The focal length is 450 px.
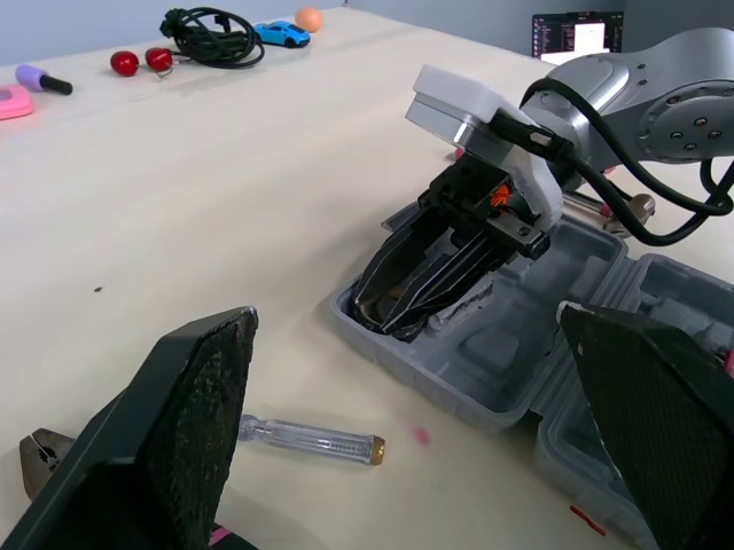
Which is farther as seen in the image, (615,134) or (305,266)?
(305,266)

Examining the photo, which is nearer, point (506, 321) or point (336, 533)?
point (336, 533)

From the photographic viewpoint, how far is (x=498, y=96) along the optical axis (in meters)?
0.18

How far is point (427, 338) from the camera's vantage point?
25.7cm

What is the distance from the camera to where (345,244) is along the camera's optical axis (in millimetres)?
327

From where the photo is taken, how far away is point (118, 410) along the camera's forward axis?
0.06 meters

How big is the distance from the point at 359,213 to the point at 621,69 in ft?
0.64

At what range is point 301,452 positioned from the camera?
210 mm

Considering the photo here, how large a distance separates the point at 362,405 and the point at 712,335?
8.27 inches

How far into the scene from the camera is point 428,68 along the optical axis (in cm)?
19.7

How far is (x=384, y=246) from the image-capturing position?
0.884 feet

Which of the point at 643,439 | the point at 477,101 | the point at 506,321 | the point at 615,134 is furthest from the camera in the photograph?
the point at 506,321

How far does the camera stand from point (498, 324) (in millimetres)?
270

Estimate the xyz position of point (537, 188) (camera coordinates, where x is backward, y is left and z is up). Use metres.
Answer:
(-0.212, -0.079, 0.041)

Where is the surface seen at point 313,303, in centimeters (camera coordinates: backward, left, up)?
(-28.0, 3.4, -1.8)

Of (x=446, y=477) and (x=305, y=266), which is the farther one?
(x=305, y=266)

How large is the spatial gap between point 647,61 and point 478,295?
0.15 m

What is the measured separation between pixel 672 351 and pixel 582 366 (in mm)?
24

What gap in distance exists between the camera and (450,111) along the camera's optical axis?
0.617 feet

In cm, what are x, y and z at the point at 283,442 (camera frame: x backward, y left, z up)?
(-21.2, 4.0, -7.9)

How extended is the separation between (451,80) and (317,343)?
153mm

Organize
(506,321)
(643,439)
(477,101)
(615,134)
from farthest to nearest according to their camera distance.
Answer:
(506,321) > (615,134) > (477,101) > (643,439)

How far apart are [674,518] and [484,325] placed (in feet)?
0.67
